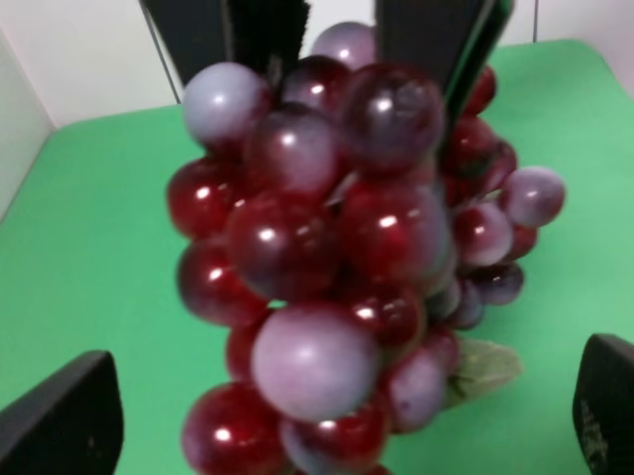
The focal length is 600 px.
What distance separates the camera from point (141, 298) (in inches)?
15.09

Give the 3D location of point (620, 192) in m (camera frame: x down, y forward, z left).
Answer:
(-0.026, 0.370, -0.185)

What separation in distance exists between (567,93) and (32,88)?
49.2 centimetres

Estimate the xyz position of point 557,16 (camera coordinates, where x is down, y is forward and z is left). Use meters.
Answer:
(-0.198, 0.552, -0.218)

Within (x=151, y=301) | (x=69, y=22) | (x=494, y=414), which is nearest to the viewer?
(x=494, y=414)

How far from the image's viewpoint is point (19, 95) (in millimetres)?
582

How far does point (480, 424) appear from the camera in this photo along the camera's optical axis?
11.01 inches

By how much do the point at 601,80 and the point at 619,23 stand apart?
12.7cm

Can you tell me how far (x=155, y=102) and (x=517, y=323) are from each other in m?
0.431

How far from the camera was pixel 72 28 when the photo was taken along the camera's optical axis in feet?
1.861

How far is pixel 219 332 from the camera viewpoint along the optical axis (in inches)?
13.80

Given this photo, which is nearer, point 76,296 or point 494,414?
point 494,414

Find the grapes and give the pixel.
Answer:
[333,257]

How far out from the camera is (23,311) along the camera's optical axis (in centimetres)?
39.8

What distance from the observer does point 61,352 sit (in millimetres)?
363

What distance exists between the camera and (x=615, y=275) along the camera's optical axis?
32.3 cm

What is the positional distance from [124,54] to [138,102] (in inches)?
1.94

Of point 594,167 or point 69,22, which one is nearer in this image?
point 594,167
